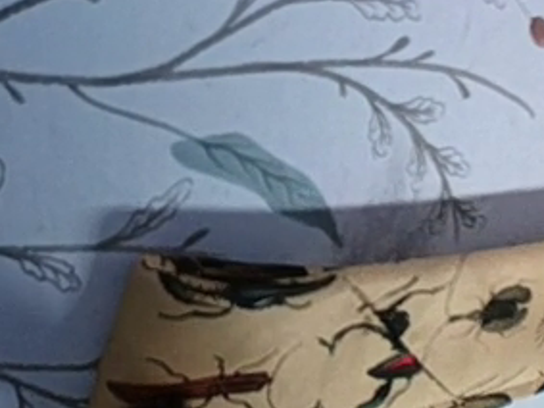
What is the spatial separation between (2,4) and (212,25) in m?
0.029

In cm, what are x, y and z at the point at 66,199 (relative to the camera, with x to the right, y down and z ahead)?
(-2.8, 0.0, 8.5)

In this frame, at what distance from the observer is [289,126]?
3.87 inches

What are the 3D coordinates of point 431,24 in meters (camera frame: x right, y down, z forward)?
(0.027, -0.029, 0.106)

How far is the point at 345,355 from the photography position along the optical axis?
10.7 centimetres

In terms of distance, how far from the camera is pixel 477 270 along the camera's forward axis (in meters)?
0.117

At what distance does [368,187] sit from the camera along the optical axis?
11.0cm

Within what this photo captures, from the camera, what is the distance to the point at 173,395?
0.096 metres

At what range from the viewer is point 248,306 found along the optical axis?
0.096m

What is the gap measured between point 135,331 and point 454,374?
0.064m

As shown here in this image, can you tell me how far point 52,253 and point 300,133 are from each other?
0.134 ft

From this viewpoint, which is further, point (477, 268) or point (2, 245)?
point (477, 268)

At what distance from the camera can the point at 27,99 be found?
78 mm

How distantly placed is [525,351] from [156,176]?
0.285 ft

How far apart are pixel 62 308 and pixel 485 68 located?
83mm

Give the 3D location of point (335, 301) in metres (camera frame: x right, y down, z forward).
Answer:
(0.010, 0.015, 0.103)

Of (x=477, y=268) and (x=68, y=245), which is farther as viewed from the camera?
(x=477, y=268)

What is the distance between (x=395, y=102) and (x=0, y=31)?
2.50 inches

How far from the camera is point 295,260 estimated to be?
0.353 feet

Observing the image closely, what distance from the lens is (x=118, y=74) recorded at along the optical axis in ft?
0.272
